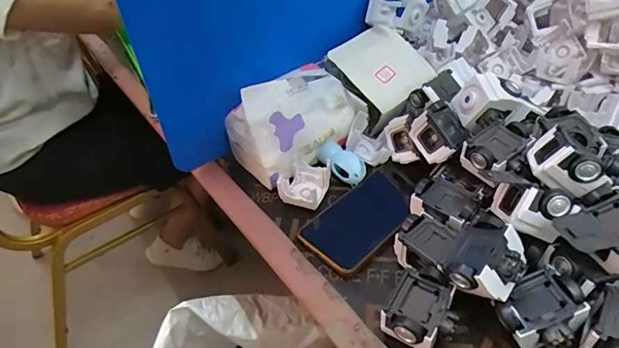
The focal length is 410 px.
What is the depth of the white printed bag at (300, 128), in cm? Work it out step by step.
Opposite edges: (237, 161), (336, 78)
Actual size ≈ 15.7 cm
Size in the image = √((336 - 237)² + (161 - 78)²) = 129 px
Distance = focal length · actual size / size in the image = 410 · 15.7 / 129 = 49.9 cm
